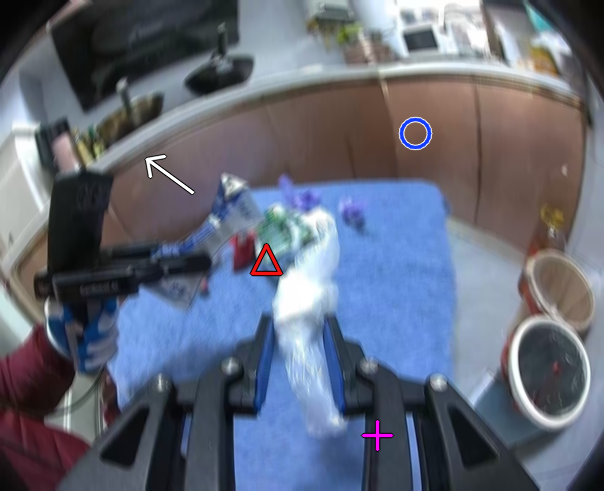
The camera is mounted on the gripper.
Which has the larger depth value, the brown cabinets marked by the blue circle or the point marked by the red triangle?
brown cabinets marked by the blue circle
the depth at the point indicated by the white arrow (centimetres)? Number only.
52.3
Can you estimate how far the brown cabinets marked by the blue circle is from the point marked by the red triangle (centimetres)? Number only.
95.7
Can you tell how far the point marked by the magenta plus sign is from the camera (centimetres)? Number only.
4.4
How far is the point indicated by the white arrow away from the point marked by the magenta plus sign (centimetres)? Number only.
74.7
